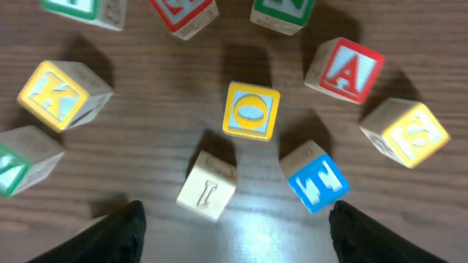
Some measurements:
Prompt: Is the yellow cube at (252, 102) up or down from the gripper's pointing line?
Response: Up

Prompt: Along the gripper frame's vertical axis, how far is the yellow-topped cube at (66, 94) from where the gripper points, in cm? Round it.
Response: Up by 3 cm

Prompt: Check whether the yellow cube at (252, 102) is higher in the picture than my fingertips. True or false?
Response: True

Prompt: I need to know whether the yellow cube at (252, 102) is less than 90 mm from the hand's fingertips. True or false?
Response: True

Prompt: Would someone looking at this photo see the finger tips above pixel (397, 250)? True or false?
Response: True

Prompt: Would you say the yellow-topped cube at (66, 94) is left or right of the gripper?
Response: Left

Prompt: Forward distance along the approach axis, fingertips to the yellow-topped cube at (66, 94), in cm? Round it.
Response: 6 cm

